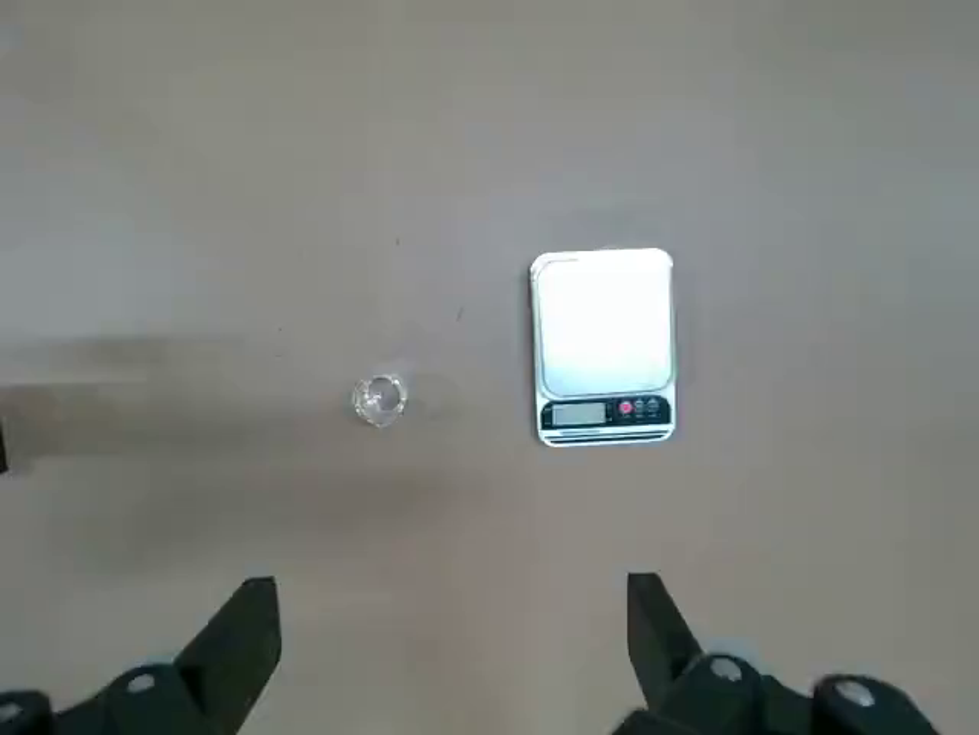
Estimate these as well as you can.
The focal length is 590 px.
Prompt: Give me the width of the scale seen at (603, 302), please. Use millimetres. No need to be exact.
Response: 143

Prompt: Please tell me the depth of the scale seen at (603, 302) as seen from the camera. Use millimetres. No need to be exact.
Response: 603

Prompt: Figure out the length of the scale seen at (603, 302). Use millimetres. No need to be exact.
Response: 201

